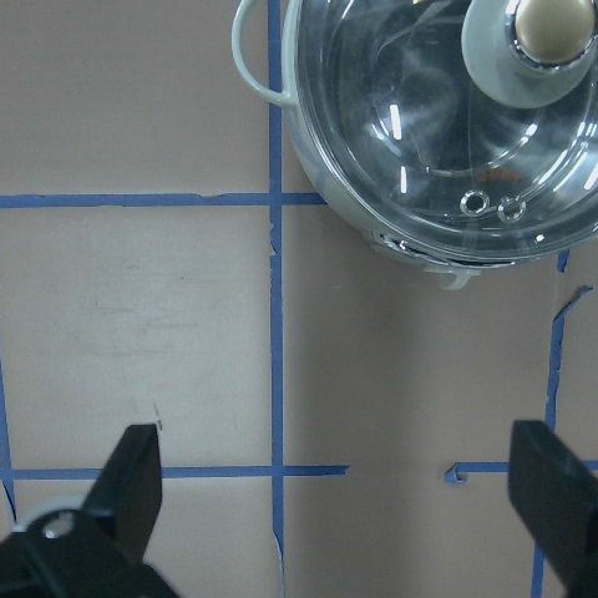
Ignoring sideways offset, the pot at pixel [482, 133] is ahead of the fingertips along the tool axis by 275 millimetres.
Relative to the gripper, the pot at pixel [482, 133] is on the right.
